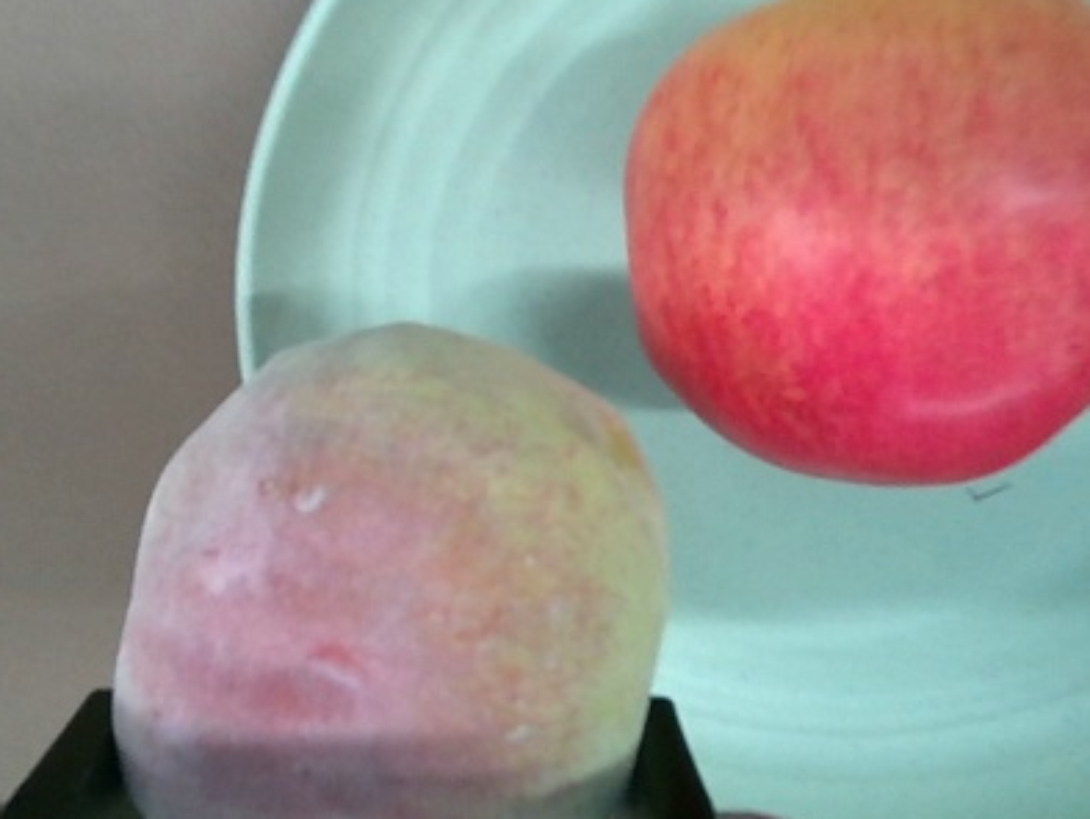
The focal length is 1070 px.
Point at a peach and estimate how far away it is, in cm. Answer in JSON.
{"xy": [399, 610], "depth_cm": 11.9}
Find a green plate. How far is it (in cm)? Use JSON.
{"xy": [1055, 651], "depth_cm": 22.1}
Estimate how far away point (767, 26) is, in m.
0.152
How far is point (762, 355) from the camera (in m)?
0.149
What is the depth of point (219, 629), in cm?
12.3
